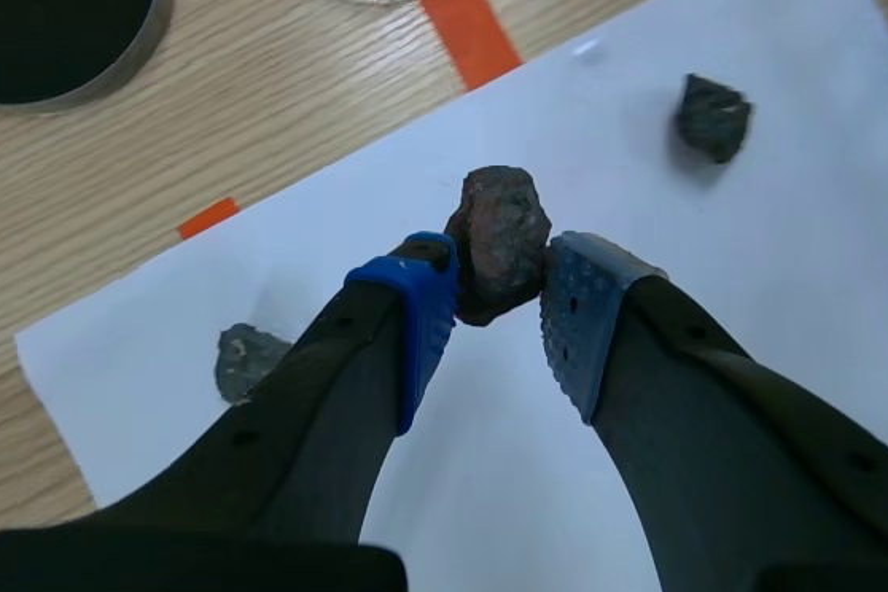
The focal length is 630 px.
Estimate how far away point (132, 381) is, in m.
0.193
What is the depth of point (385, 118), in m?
0.200
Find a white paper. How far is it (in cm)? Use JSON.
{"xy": [807, 339], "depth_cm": 20.1}
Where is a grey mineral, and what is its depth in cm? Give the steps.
Pixel: (242, 362)
Endpoints: (215, 383), (264, 333)
Size in the image = sqrt((264 - 215)**2 + (383 - 333)**2) = 70 px
Physical size ~ 2.0 cm
Depth = focal length * physical size / size in the image = 630 * 2.0 / 70 = 18.0 cm
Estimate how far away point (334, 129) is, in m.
0.199
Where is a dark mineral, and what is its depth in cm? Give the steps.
Pixel: (710, 116)
Endpoints: (678, 109), (745, 133)
Size in the image = sqrt((745 - 678)**2 + (133 - 109)**2) = 71 px
Physical size ~ 2.1 cm
Depth = focal length * physical size / size in the image = 630 * 2.1 / 71 = 18.6 cm
